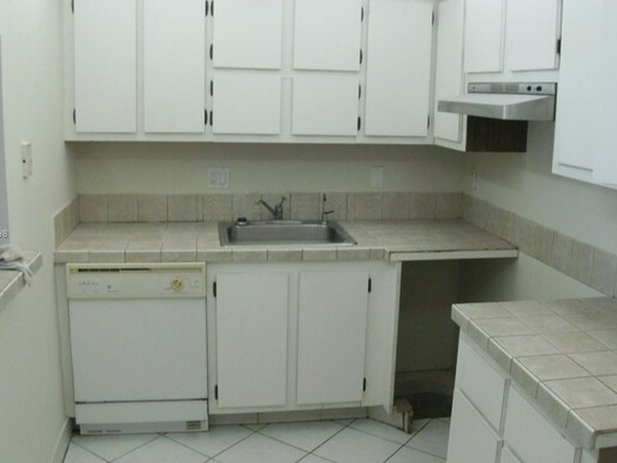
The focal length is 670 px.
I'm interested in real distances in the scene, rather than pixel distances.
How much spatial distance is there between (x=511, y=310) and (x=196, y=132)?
5.53 ft

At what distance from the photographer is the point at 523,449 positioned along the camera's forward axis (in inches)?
74.0

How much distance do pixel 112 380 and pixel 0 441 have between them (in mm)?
995

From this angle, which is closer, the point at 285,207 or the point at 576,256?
the point at 576,256

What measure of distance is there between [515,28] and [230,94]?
51.7 inches

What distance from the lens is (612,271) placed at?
7.97 feet

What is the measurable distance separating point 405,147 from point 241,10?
117 centimetres

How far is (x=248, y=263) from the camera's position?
9.85 ft

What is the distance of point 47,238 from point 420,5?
2006 millimetres

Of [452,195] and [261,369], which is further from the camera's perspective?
[452,195]

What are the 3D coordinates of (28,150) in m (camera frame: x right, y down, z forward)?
(-1.01, -0.29, 2.43)

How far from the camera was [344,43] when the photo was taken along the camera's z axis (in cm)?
318

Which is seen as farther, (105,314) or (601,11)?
(105,314)

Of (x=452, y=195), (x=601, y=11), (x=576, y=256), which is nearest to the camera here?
(x=601, y=11)

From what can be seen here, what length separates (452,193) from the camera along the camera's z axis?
375cm

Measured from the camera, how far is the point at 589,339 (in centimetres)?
204

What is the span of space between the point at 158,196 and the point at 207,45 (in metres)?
0.84

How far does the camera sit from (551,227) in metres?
2.85

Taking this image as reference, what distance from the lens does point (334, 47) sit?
3175mm

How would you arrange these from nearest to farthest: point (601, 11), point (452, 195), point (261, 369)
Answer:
point (601, 11) → point (261, 369) → point (452, 195)

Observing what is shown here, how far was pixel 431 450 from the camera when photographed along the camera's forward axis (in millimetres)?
3071

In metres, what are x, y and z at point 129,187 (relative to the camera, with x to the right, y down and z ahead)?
(-0.92, -0.23, 3.46)

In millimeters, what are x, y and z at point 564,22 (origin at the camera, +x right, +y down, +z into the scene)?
(846, -691, 2206)
